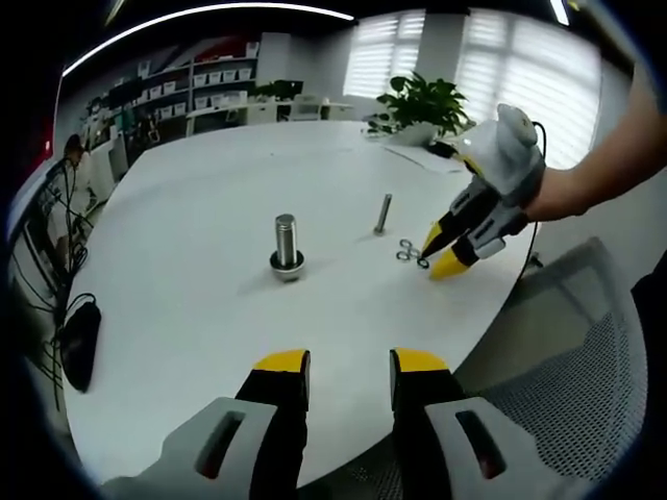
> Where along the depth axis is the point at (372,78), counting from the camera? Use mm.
2803 millimeters
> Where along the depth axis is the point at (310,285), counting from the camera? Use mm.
225 millimeters
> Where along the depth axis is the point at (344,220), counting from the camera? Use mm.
325 millimeters
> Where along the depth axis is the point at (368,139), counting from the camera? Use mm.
825 millimeters
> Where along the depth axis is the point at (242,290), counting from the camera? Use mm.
207 millimeters
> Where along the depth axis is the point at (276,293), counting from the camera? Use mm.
212 millimeters
